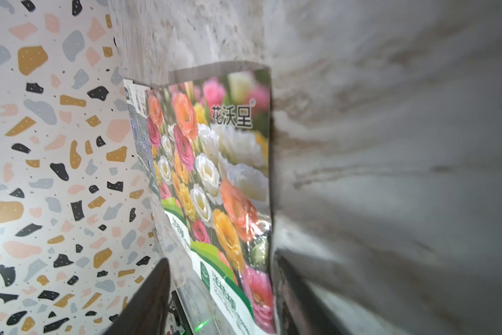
Q1. gripper axis vs the multicoloured flower seed packet: inside 2 cm? Write 1 for yes and 0 for no.
A1. 0

Q2. how far ahead along the gripper direction is the multicoloured flower seed packet
Tell me briefly.
A2. The approach-axis offset between the TCP and the multicoloured flower seed packet is 4.5 cm.

